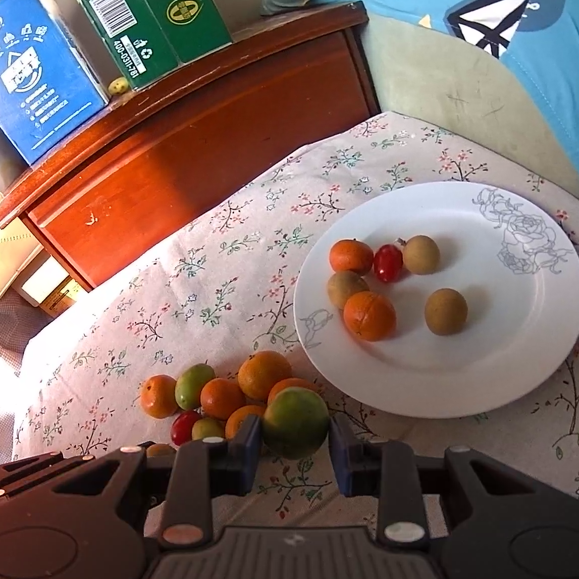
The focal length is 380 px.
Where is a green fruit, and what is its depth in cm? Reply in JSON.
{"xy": [196, 377], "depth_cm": 25.4}
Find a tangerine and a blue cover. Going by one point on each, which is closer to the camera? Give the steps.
Tangerine: at (369, 316), depth: about 21.7 cm
Blue cover: at (569, 83), depth: about 16.4 cm
Depths: 16.4 < 21.7
Closer: blue cover
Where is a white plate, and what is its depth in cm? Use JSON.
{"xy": [507, 256], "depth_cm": 23.0}
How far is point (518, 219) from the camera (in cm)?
23.3
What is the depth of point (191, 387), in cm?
24.9
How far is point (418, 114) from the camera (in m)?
0.37
